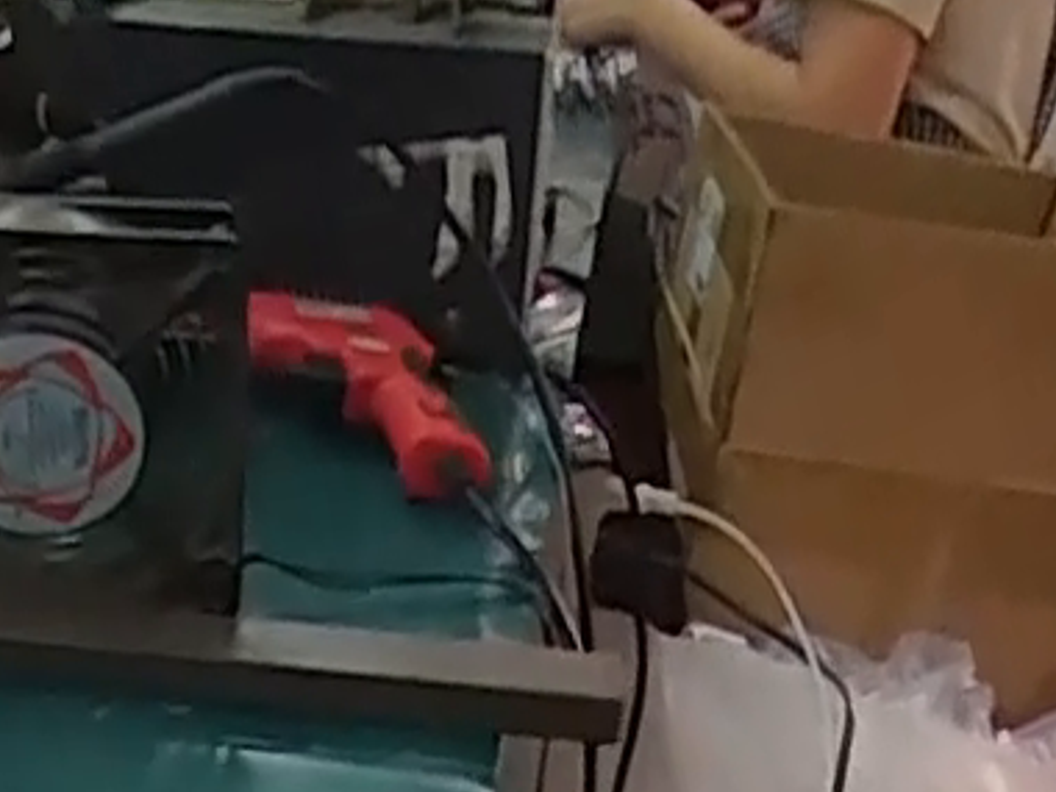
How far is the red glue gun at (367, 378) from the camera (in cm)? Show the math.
Opposite edges: (255, 292), (487, 487)
Actual size ≈ 11.9 cm
Apparent size = sqrt((487 - 255)^2 + (487 - 292)^2) = 303 px
Focal length ≈ 1730 px
Distance from the camera = focal length * actual size / apparent size = 1730 * 11.9 / 303 = 67.9 cm
